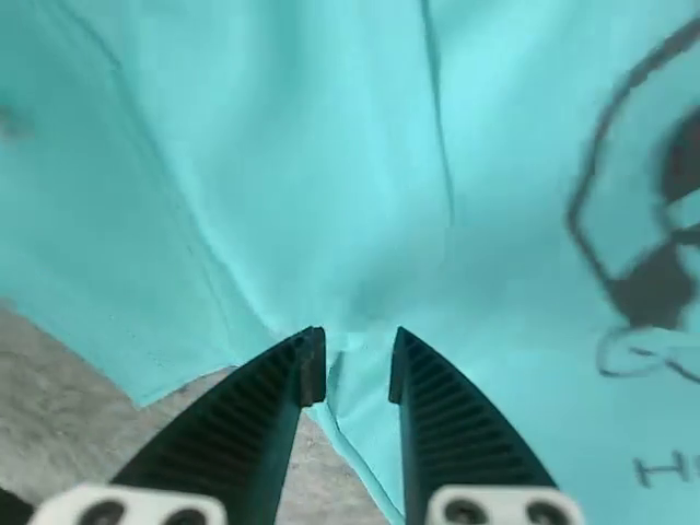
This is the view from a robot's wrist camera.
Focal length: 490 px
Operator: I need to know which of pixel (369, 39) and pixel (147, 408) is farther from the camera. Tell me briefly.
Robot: Looking at pixel (369, 39) and pixel (147, 408), the one further back is pixel (147, 408).
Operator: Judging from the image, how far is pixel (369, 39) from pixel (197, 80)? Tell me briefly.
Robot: The actual distance between pixel (369, 39) and pixel (197, 80) is close to 4.4 centimetres.
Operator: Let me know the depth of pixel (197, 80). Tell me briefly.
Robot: The estimated depth of pixel (197, 80) from the camera is 12.4 centimetres.
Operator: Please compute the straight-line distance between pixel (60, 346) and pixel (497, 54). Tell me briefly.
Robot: Straight-line distance, pixel (60, 346) to pixel (497, 54): 16.8 centimetres.
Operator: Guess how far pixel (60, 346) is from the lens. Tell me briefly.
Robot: In camera coordinates, pixel (60, 346) has a depth of 17.4 centimetres.
